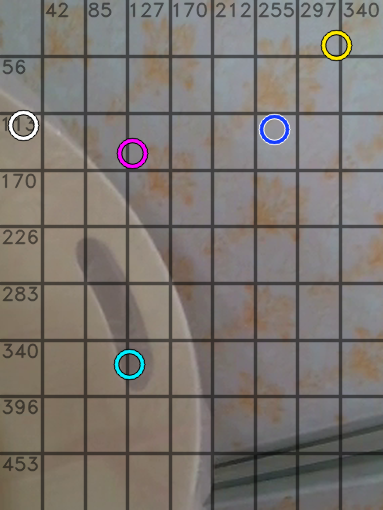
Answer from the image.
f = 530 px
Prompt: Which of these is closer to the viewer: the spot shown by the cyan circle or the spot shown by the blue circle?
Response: The spot shown by the cyan circle

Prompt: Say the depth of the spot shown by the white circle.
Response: 25.7 centimetres

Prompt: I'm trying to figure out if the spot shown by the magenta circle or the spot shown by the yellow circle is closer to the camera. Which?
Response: The spot shown by the yellow circle

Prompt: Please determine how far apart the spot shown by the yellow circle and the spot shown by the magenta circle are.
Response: 18.2 centimetres

